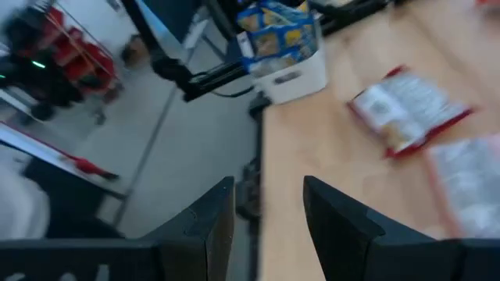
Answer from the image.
**Q: lateral offset of the red-and-white packet at (406, 117) from the end effector's fingertips.**
Right: 194 millimeters.

**For the fingers to point straight at the white tray at (293, 74), how much horizontal and vertical travel is needed?**
Right: 75 millimeters; up: 8 millimeters.

**In gripper-forward terms, how far away is the white tray at (293, 74) from the tips?**
394 millimeters.

**Compute the distance along the gripper's forward axis from the finger tips to the red-and-white packet at (406, 117).**
220 millimeters.

